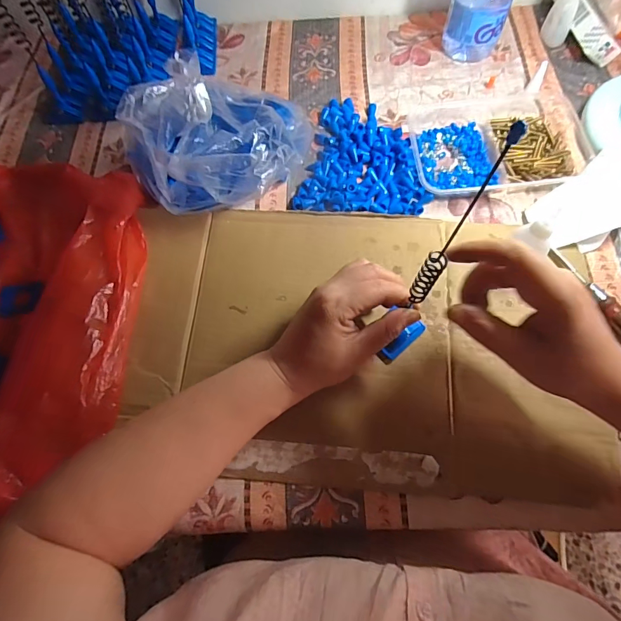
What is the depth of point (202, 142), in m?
0.332
